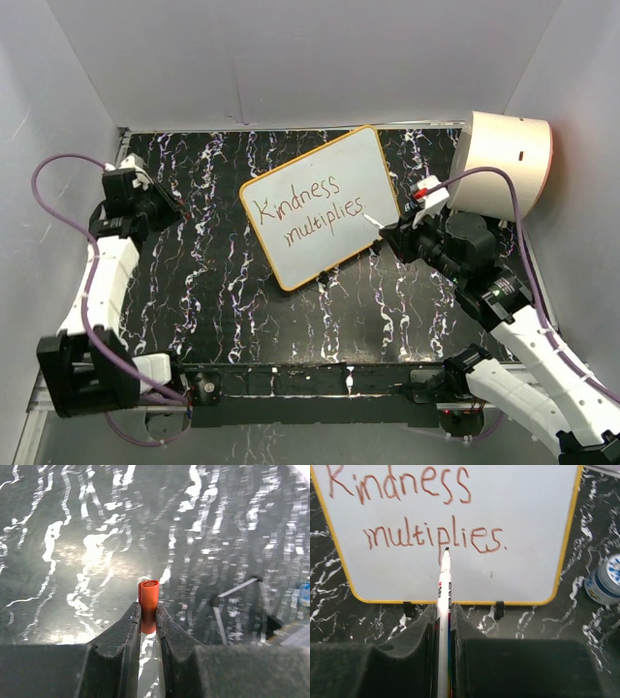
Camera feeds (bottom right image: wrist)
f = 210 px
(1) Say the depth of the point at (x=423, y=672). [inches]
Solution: Roughly 2.9in from the viewpoint.
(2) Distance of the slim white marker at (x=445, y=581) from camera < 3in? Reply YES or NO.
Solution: NO
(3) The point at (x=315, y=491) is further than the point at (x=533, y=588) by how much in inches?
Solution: 7.4in.
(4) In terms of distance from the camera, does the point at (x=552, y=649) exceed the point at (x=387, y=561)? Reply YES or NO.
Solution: NO
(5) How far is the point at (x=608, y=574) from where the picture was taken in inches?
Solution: 12.8in from the camera.
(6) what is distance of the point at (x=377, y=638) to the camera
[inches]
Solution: Looks like 14.6in.
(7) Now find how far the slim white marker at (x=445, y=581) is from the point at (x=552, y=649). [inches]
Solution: Close to 4.9in.
